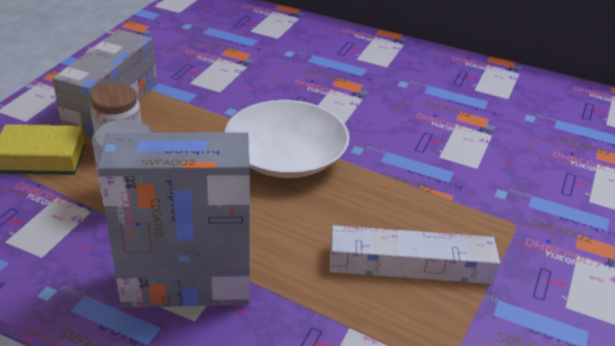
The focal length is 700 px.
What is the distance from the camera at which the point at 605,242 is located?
36.89 inches

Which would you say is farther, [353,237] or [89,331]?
[353,237]

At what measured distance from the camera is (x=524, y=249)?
918mm

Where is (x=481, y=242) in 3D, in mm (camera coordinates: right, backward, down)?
(213, -868, 86)

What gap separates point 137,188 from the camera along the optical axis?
0.696 metres

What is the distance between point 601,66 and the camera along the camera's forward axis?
125.0 centimetres

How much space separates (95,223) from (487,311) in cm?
50.5

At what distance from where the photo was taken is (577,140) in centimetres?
112.2

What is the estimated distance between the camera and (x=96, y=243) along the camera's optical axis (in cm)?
88.3

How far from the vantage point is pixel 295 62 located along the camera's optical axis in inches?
49.95

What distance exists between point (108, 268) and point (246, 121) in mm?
323

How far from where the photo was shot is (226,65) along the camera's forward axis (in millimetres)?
1248

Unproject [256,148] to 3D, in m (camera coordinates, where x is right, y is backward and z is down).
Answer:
(-0.077, -1.051, -0.037)

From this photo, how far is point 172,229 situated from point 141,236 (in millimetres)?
34

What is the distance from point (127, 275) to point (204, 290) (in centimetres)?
8.8

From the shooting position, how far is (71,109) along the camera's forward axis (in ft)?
3.415

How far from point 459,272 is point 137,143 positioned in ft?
1.353

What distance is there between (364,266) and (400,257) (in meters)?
0.044

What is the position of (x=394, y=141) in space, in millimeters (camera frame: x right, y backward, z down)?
(134, -1093, -49)
